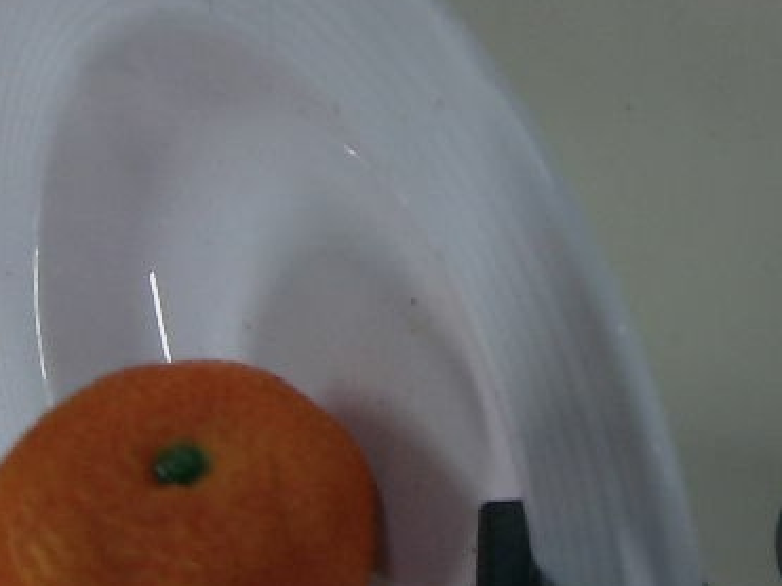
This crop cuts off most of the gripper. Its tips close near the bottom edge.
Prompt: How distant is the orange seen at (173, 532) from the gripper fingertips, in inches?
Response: 2.6

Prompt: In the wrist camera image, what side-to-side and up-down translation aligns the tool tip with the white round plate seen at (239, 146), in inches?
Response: left 2.6, up 2.6

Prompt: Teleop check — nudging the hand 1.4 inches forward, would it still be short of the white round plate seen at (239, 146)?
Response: yes

